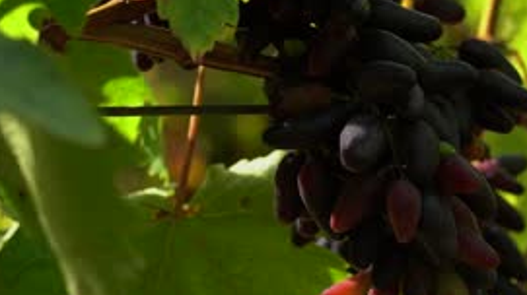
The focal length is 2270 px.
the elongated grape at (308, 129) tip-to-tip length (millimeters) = 34
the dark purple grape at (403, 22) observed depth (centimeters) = 84
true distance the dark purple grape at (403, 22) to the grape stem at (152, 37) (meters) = 0.10
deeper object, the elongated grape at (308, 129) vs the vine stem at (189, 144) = vine stem
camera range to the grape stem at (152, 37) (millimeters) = 865
